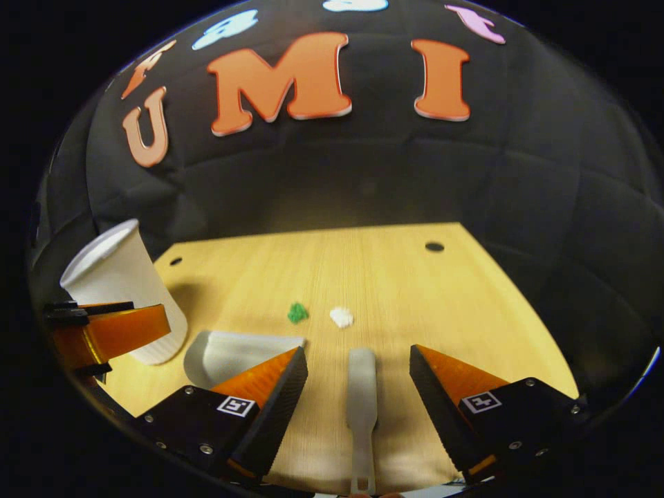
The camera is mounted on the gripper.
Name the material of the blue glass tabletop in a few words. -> It's light wood-look, not blue glass.
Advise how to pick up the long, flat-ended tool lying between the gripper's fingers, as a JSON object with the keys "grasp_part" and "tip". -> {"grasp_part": "the narrow handle", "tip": "Close the fingers on both sides of the handle, then lift gently."}
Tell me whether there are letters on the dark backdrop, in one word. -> Yes
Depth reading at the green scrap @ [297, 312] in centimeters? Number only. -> 34.9
